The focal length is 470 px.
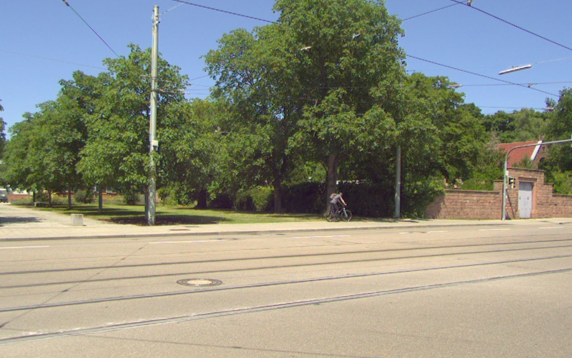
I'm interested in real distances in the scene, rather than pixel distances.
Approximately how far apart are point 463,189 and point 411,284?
2996 cm

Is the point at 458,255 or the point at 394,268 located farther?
the point at 458,255

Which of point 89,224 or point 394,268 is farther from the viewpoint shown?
point 89,224

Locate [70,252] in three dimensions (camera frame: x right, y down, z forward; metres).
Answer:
(-4.74, 1.54, 9.85)

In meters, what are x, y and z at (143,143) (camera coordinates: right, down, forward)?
(-7.27, -1.71, 23.41)

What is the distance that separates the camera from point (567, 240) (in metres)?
17.7

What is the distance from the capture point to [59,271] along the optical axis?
758 centimetres

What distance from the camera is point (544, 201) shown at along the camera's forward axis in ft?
141

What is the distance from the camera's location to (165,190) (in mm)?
64829

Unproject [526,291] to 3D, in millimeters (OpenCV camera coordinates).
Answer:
(3600, 1645, 7601)

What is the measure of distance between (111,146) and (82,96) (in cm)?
999

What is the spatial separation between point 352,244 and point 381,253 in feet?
5.86

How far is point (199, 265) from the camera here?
8865 millimetres

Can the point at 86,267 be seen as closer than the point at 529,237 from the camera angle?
Yes

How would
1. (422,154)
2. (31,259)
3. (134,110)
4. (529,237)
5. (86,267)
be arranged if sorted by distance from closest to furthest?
(86,267), (31,259), (529,237), (134,110), (422,154)

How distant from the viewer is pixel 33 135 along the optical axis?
35.8m

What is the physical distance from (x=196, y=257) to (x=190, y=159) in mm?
13682

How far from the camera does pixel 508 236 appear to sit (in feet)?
61.0

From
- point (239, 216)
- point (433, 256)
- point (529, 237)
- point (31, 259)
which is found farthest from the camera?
point (239, 216)

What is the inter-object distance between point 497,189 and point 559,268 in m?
30.2

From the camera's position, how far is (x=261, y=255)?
10633 millimetres

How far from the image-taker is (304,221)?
22.8 m

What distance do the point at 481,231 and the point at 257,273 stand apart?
48.7ft
